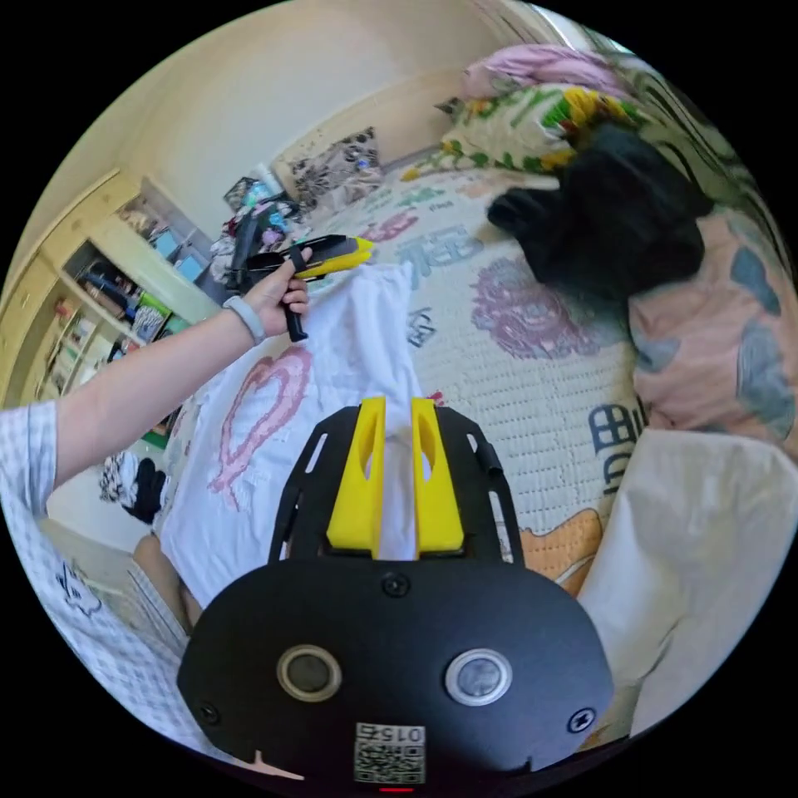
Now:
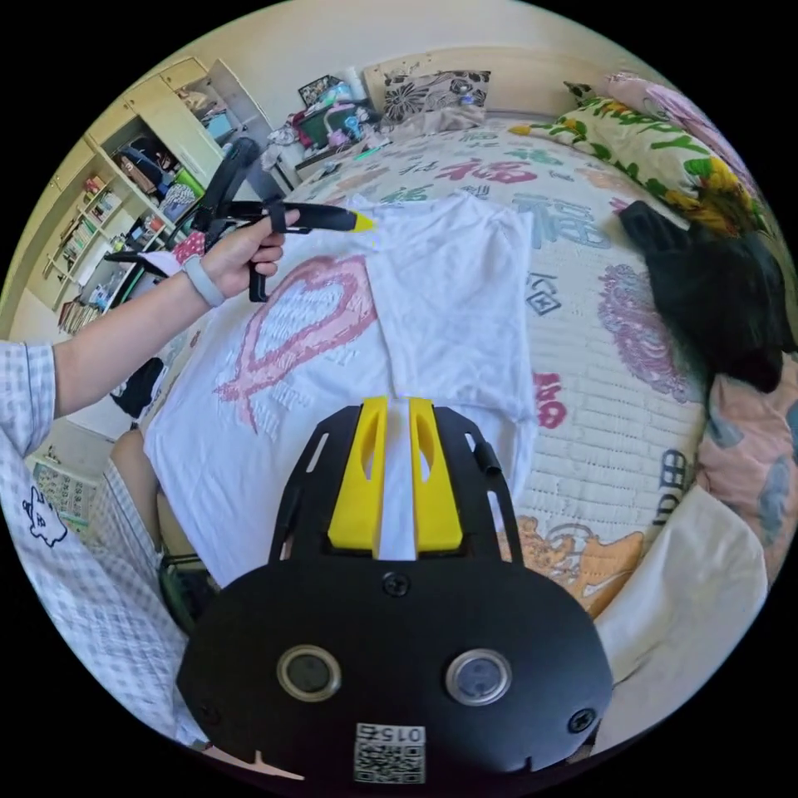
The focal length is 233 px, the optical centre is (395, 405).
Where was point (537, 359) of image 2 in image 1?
[423, 385]
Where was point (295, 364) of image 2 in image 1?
[254, 450]
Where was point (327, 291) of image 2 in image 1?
[270, 386]
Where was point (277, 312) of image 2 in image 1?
[240, 413]
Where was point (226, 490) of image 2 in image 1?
[226, 563]
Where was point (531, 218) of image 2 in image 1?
[409, 264]
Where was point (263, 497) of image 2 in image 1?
[250, 561]
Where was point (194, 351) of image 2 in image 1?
[188, 458]
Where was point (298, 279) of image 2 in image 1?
[251, 382]
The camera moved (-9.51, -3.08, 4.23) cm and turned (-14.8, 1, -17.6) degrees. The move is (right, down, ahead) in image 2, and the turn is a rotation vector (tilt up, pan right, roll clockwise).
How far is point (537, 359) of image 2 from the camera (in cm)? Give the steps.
Match in image 1: (423, 385)
Lens distortion: too large to triangulate
Estimated depth ≈ 19.0 cm
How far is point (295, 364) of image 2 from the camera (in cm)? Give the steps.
Match in image 1: (254, 450)
Lens distortion: too large to triangulate
Estimated depth ≈ 27.8 cm
